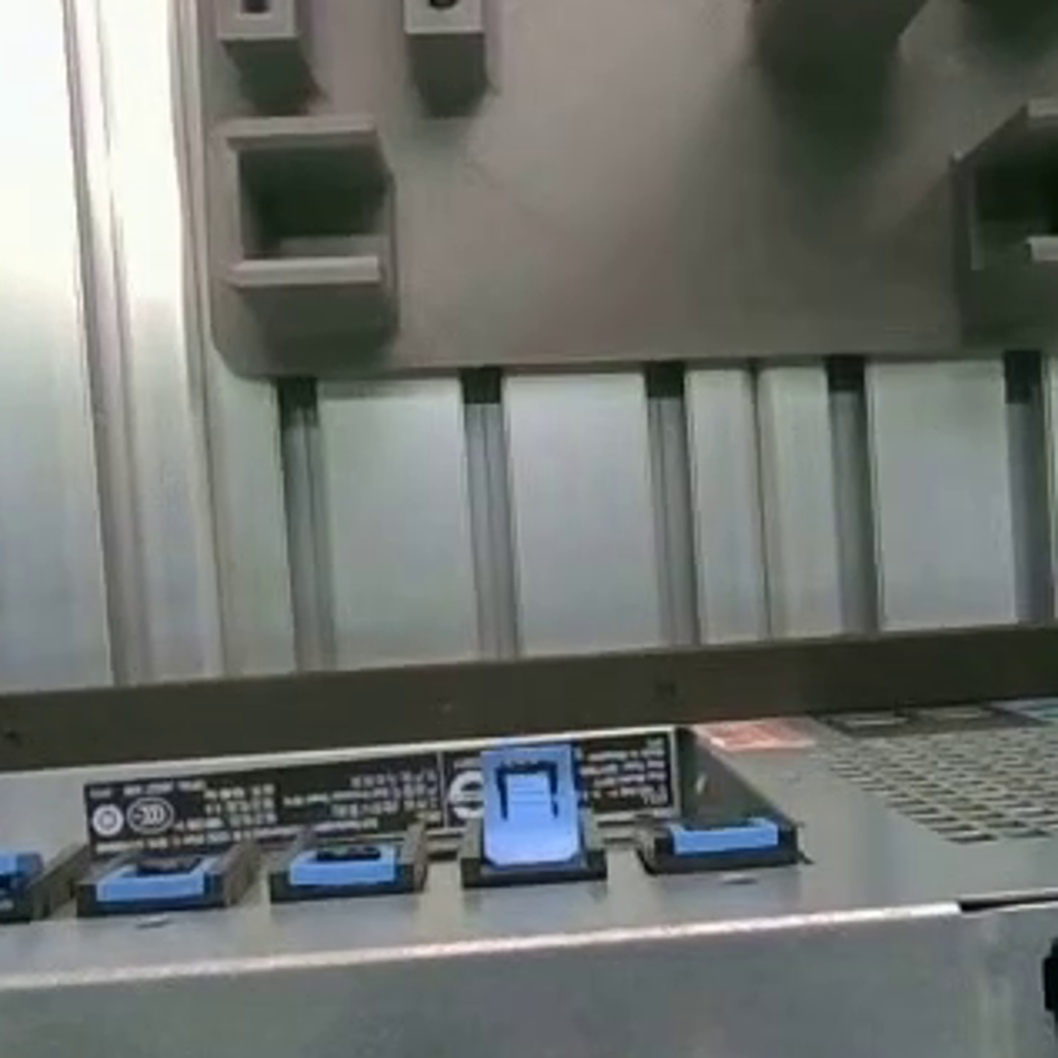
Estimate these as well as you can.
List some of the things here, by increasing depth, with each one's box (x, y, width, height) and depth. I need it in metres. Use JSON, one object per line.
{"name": "blue latch", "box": [93, 854, 124, 54], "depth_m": 0.138}
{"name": "blue latch", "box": [287, 844, 114, 44], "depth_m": 0.139}
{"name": "blue latch", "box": [668, 818, 113, 40], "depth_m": 0.140}
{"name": "blue latch", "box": [481, 744, 103, 124], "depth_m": 0.155}
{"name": "gray plastic tool holder", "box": [210, 117, 187, 230], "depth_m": 0.257}

